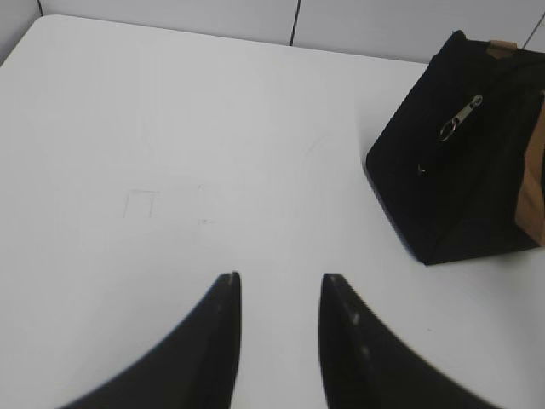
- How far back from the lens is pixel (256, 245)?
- Its depth is about 16.1 inches.
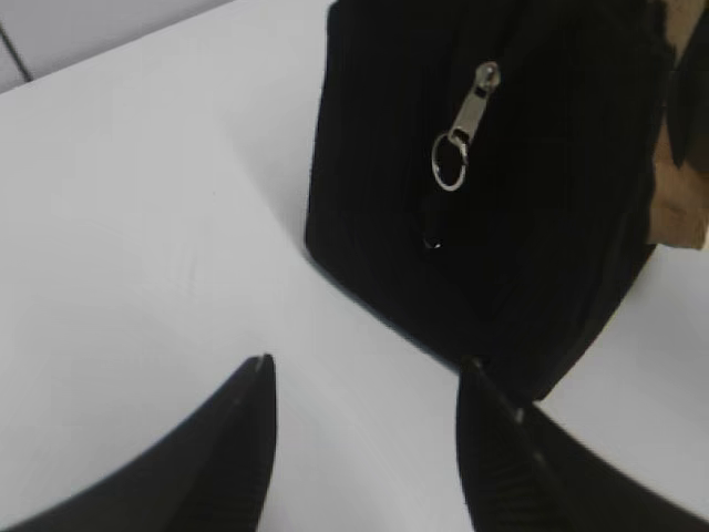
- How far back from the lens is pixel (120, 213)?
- Its depth is about 12.9 inches.
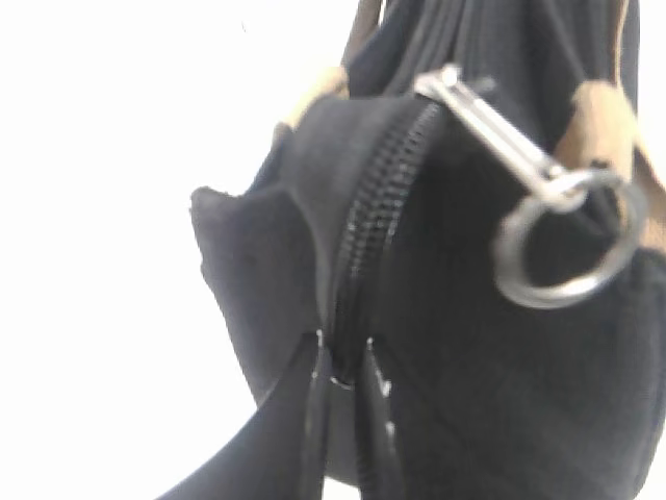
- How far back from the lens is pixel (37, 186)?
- Its depth is about 15.0 inches.
